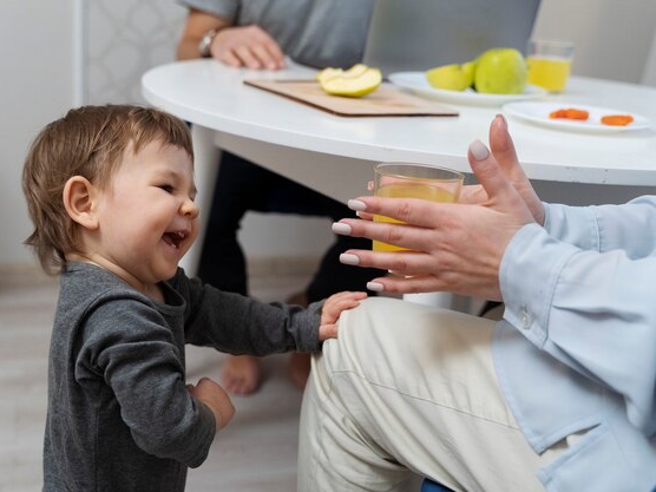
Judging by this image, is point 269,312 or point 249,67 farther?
point 249,67

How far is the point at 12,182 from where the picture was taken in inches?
80.3

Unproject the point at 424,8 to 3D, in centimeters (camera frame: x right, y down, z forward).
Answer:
(18, -44, 139)

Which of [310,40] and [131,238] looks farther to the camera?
[310,40]

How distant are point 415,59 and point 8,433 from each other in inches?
42.8

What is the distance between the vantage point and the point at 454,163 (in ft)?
2.89

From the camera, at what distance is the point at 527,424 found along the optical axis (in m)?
0.69

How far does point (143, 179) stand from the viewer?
33.5 inches

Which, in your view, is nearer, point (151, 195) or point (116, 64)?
point (151, 195)

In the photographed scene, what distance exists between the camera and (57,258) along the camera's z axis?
900 millimetres

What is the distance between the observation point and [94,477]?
0.86 m

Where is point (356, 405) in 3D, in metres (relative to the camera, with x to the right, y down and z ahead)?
(0.03, 0.18, 0.82)

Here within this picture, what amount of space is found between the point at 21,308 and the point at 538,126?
148 centimetres

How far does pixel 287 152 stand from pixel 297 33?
2.32 feet

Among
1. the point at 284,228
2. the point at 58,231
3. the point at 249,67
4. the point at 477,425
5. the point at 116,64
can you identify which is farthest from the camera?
the point at 284,228

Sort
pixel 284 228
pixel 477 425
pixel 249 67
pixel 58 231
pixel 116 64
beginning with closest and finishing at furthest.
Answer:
pixel 477 425
pixel 58 231
pixel 249 67
pixel 116 64
pixel 284 228

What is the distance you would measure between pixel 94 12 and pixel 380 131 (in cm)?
126

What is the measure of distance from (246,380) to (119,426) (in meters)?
0.86

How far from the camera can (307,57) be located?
1.66m

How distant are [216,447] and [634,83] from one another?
197cm

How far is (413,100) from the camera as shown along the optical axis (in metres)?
1.24

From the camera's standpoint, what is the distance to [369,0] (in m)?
1.68

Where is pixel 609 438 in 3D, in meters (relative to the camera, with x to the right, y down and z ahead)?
(0.25, 0.17, 0.65)
